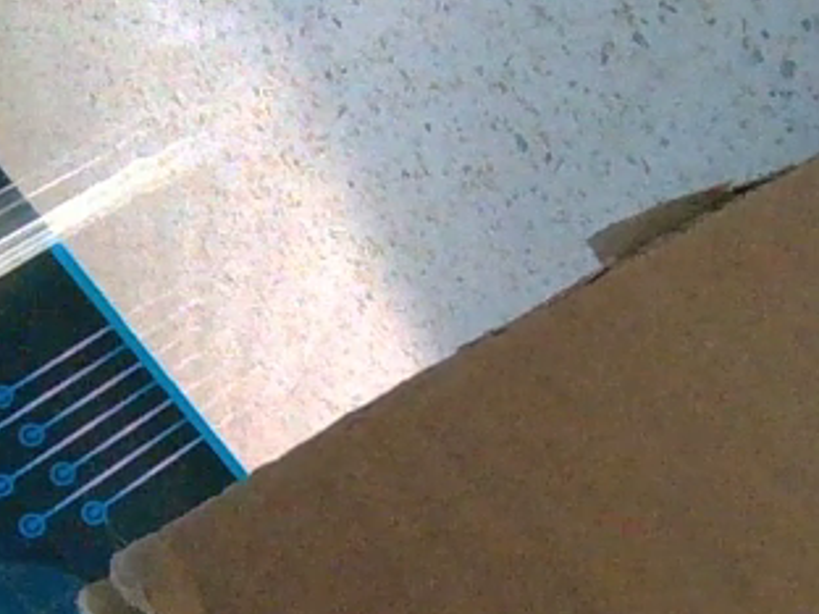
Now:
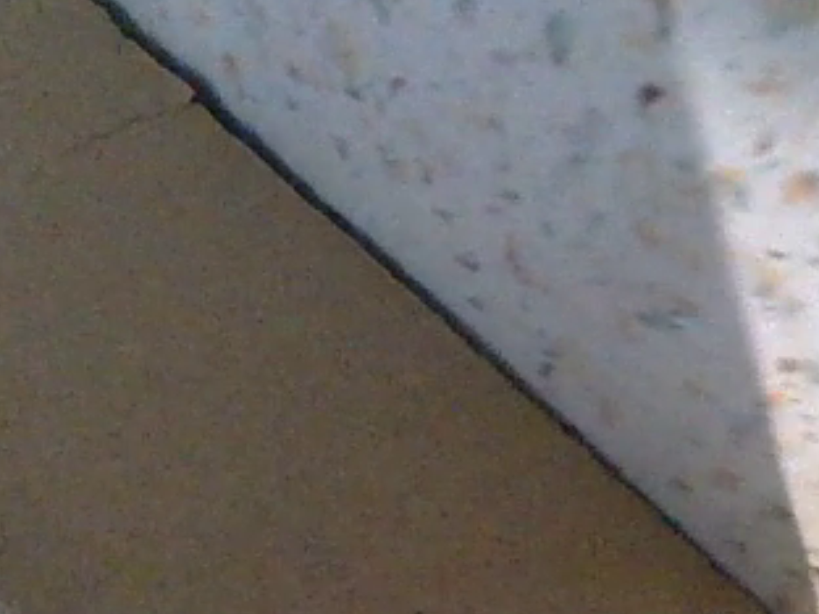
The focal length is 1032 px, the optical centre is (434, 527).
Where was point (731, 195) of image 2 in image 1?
out of view
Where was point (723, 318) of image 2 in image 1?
out of view
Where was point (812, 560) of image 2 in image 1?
out of view
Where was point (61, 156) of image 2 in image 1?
out of view
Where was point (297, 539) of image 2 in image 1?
out of view
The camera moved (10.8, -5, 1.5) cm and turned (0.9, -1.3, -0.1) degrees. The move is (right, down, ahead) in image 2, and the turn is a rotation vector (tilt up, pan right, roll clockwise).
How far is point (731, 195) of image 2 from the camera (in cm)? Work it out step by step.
Same point in image 1: out of view, so can't triangulate
Depth by eye ≈ 6.6 cm
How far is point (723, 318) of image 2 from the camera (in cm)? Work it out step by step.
Same point in image 1: out of view, so can't triangulate
Depth by eye ≈ 7.4 cm
